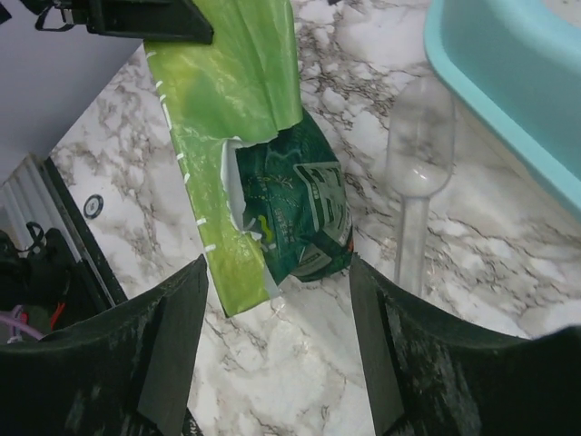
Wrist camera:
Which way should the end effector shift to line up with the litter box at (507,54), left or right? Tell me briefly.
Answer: Easy: right.
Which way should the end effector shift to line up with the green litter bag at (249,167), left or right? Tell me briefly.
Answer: Easy: left.
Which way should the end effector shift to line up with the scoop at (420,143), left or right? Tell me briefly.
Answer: Easy: right.
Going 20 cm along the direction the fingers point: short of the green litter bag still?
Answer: nope
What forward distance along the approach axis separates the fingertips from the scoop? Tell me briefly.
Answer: 20.5 cm or so.
